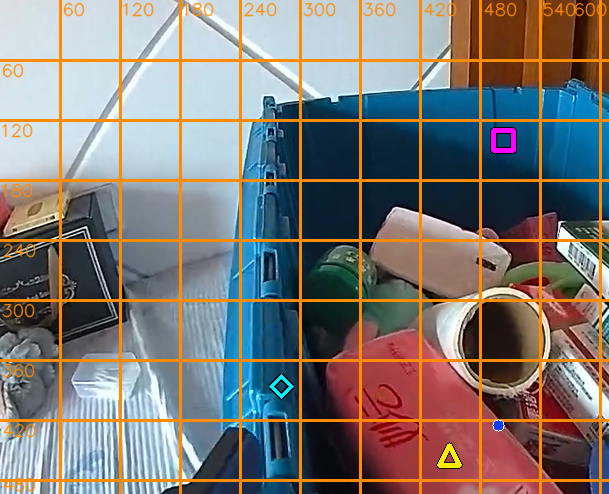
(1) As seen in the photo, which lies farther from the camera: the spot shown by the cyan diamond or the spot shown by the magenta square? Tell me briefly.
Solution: That's the spot shown by the magenta square.
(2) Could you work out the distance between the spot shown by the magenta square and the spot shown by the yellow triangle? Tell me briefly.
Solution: About 53.9 cm apart.
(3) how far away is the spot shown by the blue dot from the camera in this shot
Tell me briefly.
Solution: Looks like 17.9 cm.
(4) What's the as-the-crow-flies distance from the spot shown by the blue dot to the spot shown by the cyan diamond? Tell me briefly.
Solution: approx 8.4 cm
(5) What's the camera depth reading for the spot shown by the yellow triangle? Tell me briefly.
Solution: 17.0 cm or so.
